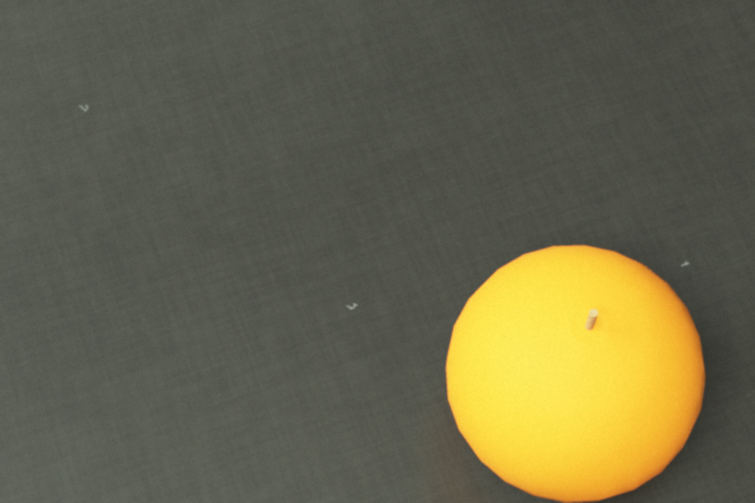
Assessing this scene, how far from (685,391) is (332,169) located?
0.16m

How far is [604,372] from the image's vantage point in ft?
1.61

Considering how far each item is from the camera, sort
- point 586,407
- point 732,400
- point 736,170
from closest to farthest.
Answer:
point 586,407 < point 732,400 < point 736,170

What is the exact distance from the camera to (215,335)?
0.57 m

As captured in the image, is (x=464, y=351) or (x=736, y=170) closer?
(x=464, y=351)

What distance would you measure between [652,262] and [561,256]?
0.267 feet

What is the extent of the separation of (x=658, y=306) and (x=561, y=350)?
35mm

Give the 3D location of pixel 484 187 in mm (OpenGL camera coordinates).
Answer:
(38, 23, -599)

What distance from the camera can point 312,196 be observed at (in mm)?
596

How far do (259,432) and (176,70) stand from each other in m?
0.14

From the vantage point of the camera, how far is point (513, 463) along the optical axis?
50.7cm

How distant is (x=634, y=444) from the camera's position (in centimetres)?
49.7

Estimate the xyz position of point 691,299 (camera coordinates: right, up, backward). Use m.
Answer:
(0.107, -0.017, -0.581)

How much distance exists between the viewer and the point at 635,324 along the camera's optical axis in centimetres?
49.8

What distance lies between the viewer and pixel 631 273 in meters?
0.51

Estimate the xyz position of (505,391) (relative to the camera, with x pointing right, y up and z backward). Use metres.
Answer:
(0.037, -0.041, -0.498)

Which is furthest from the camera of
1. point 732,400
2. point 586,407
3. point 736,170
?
point 736,170

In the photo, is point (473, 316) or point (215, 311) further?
point (215, 311)

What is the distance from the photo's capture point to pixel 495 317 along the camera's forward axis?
506mm

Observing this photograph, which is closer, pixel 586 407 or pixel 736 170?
pixel 586 407

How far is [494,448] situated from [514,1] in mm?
197

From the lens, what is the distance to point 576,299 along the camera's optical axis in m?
0.50
